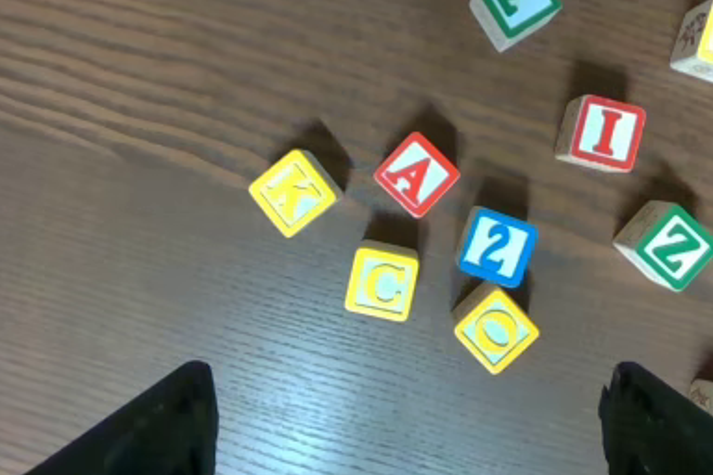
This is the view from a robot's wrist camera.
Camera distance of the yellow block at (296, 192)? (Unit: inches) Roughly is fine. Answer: 11 inches
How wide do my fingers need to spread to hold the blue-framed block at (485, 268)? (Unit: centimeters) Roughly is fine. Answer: 3 centimeters
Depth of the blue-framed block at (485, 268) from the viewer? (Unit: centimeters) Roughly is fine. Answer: 28 centimeters
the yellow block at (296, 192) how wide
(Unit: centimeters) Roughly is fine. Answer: 3 centimeters
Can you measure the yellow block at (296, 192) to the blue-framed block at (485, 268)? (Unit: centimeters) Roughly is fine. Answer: 9 centimeters
